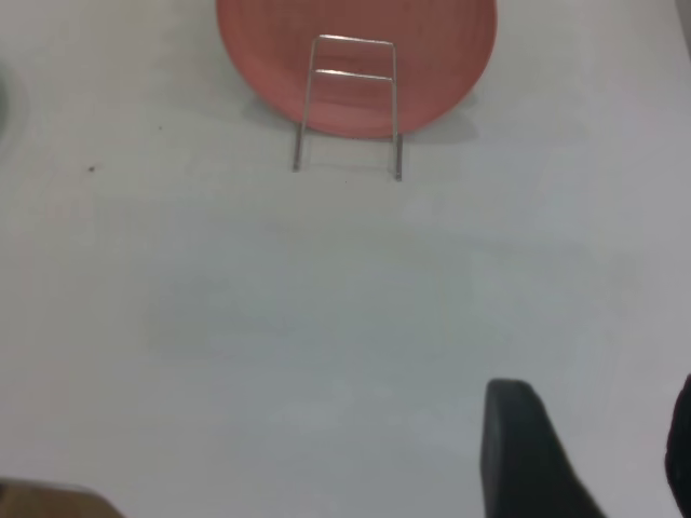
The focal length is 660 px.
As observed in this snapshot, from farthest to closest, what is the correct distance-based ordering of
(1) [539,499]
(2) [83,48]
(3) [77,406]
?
(2) [83,48], (3) [77,406], (1) [539,499]

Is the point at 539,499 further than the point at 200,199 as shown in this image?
No

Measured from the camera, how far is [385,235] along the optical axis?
513 millimetres

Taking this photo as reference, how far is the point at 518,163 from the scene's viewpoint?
1.820 feet

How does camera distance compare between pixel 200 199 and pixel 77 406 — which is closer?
pixel 77 406

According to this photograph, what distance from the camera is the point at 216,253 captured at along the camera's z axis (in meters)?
0.50

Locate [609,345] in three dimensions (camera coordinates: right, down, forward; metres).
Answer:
(0.192, 0.058, 0.472)

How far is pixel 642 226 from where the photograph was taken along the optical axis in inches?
20.73

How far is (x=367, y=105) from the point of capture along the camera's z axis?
21.86 inches

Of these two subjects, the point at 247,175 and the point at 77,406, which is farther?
the point at 247,175

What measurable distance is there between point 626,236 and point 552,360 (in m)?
0.13

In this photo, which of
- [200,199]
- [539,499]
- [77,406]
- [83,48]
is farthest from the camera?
[83,48]

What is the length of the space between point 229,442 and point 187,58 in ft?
1.17

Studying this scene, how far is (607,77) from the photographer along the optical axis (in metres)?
0.61

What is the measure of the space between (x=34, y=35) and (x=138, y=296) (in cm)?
30.0

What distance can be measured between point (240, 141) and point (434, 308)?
217 millimetres

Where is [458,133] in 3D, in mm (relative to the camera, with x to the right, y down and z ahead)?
(103, -114, 569)

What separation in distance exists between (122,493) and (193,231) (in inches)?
7.69

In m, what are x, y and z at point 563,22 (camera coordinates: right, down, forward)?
(0.218, -0.237, 0.648)

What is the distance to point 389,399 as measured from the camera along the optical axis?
44.5cm

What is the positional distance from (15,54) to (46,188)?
0.526 feet

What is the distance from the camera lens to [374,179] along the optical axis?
54.0 centimetres

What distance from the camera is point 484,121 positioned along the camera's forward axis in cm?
57.8
